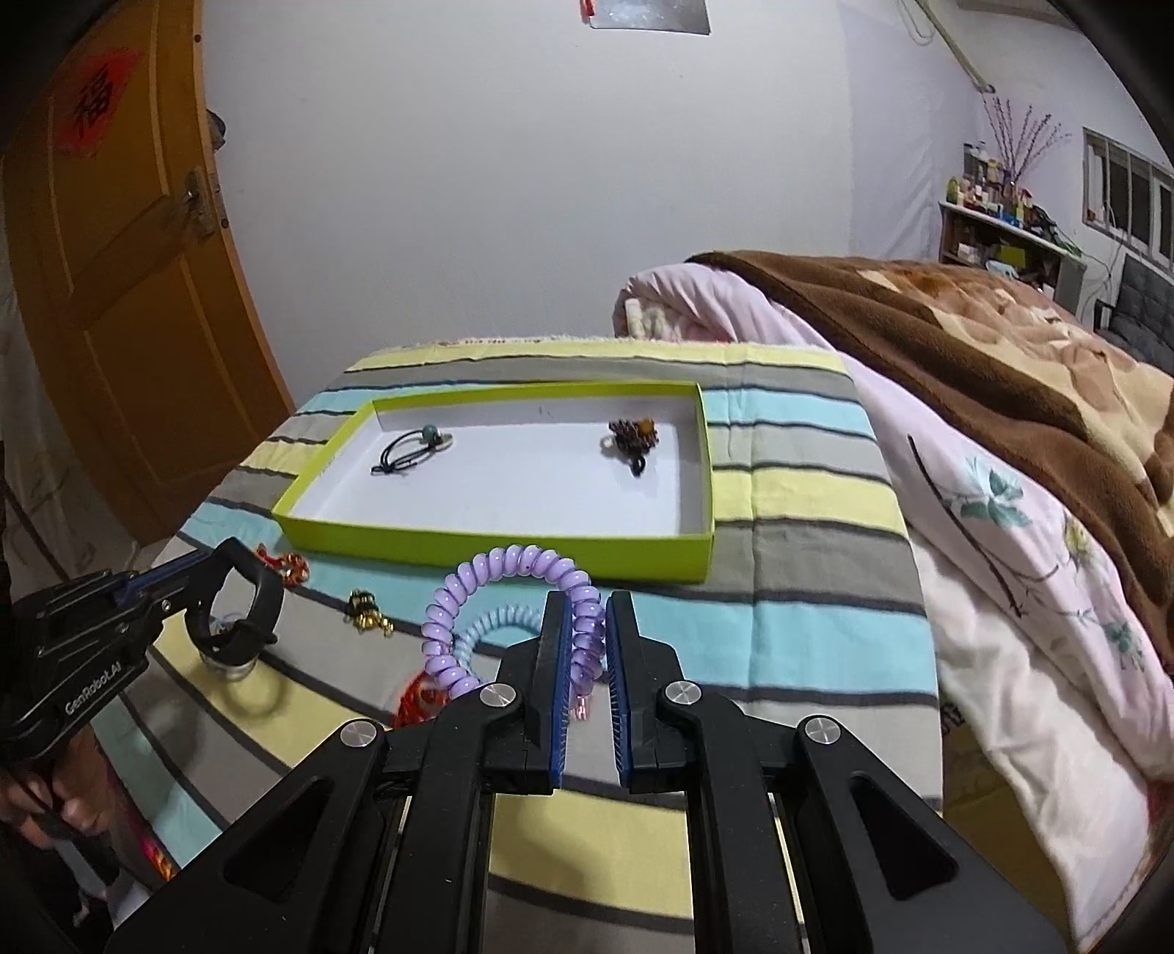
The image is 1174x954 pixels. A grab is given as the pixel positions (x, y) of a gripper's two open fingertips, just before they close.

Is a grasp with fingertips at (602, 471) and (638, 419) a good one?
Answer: Yes

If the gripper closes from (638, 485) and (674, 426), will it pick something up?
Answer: No

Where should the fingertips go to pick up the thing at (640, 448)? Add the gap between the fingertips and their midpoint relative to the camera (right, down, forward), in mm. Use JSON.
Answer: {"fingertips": [[597, 451], [675, 445]], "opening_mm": 53, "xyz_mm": [35, -30, 299]}

